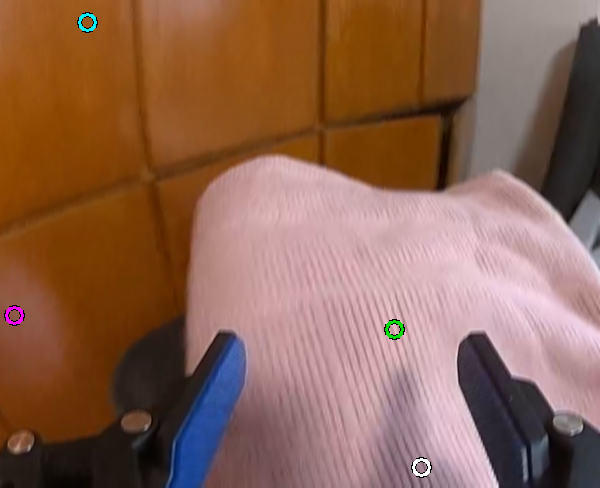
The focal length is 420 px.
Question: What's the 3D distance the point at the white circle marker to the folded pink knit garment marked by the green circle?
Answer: about 52 mm

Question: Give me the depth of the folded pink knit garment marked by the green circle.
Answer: about 144 mm

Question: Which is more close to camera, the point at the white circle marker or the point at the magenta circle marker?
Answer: the point at the white circle marker

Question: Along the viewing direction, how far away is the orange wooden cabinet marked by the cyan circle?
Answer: about 445 mm

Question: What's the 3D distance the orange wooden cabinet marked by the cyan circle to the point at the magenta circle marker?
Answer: about 413 mm

